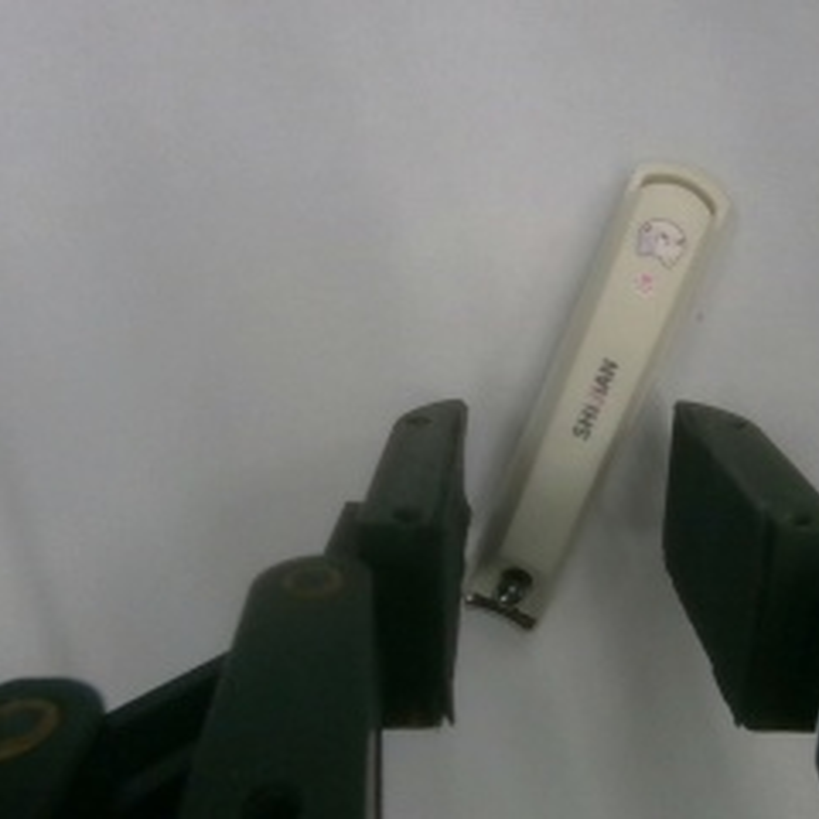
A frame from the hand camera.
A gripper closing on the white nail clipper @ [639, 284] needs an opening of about 1.4 cm.
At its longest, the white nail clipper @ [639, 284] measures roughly 7.2 cm.
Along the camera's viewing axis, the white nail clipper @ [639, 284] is 10.6 cm out.
